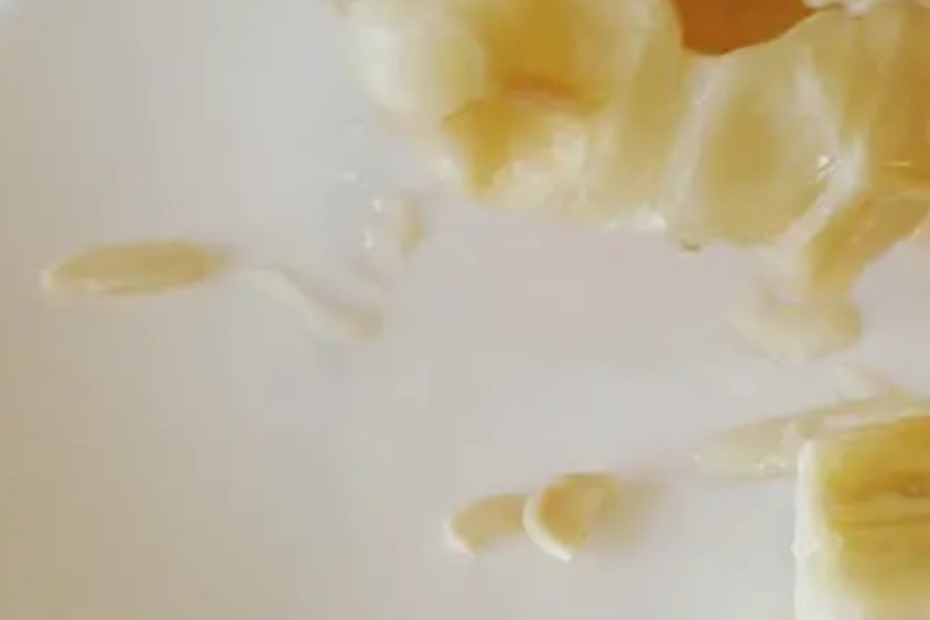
the sliced almond flake located at (134,270) z distance from camera (cm) = 29
pixel (252,507) camera distance (cm) = 27
viewer distance to pixel (100,191) (cm) = 30
